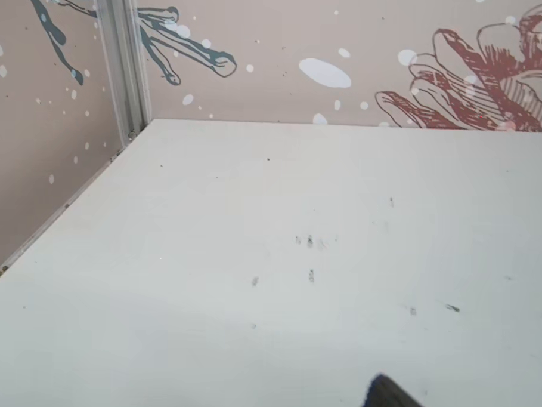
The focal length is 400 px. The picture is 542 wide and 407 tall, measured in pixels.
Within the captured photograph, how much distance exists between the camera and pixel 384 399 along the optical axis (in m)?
0.098

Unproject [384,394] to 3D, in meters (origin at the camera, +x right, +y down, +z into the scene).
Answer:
(0.022, 0.037, 0.098)

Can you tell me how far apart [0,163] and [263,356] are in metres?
0.306

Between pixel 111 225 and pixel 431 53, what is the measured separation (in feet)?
1.314

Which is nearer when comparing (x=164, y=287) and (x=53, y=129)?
(x=164, y=287)

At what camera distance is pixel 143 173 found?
426mm

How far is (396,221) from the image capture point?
1.199ft

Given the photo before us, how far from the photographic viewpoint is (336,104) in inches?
21.60

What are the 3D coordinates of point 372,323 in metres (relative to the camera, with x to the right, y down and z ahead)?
(0.057, 0.067, 0.282)

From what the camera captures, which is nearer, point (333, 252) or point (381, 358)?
point (381, 358)

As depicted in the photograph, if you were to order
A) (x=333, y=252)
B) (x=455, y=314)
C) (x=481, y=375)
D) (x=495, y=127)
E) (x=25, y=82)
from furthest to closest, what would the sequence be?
(x=495, y=127)
(x=25, y=82)
(x=333, y=252)
(x=455, y=314)
(x=481, y=375)

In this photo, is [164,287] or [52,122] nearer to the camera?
[164,287]

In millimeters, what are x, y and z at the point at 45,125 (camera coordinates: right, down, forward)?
(-258, -83, 410)

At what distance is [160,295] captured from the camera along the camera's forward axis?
11.37 inches

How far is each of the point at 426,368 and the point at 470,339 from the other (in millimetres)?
35

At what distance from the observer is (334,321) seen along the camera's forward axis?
0.918 ft

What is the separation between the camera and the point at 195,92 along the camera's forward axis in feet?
1.851

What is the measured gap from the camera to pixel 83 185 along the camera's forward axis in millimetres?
497

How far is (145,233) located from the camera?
0.345m

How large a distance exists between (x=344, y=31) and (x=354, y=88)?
0.067 meters

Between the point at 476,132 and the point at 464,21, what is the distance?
0.113 metres

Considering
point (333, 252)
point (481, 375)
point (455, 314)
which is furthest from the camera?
point (333, 252)

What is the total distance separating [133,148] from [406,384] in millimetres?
364
